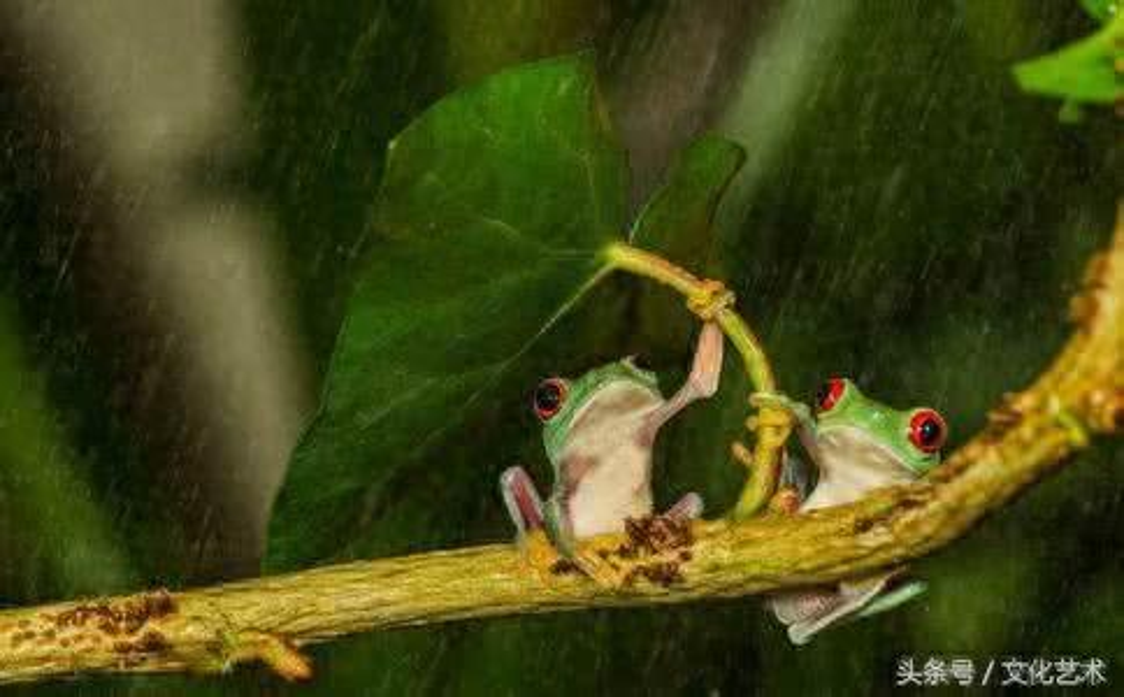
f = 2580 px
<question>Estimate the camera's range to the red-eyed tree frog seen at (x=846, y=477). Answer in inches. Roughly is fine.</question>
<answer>16in</answer>
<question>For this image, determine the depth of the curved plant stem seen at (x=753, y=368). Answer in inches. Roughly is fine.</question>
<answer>15in</answer>
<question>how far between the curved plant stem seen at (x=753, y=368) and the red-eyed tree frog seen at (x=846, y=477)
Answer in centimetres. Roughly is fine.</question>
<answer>5cm</answer>
